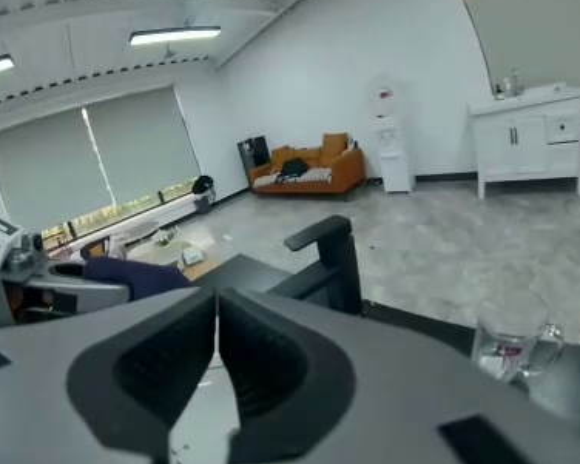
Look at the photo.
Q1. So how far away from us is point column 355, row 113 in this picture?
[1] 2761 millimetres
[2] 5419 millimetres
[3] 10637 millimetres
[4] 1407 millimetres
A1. 1

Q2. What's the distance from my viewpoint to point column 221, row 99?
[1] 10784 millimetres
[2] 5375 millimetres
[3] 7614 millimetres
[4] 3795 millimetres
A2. 4

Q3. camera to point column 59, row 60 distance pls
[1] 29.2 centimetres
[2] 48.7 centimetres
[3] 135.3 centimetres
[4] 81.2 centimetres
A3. 3

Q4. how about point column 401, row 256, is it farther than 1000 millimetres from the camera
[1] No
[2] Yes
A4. 2

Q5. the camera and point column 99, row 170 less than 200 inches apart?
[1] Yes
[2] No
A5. 1

